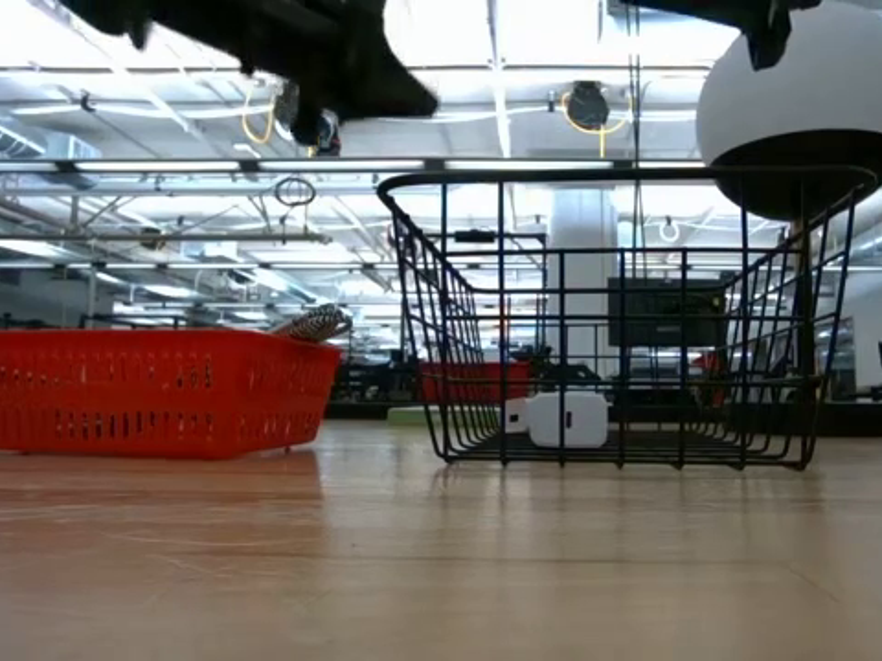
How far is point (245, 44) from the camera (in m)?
0.407
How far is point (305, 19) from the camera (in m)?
0.411
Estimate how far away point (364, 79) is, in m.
0.425
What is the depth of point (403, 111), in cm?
47.8
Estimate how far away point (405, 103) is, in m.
0.478
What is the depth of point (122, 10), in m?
0.370
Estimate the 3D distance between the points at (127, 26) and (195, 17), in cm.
4.0
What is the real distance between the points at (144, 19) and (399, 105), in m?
0.172
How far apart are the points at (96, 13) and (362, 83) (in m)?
0.180
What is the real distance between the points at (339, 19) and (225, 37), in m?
0.089
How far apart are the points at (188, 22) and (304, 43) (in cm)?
7.2
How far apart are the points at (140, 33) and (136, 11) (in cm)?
1.6
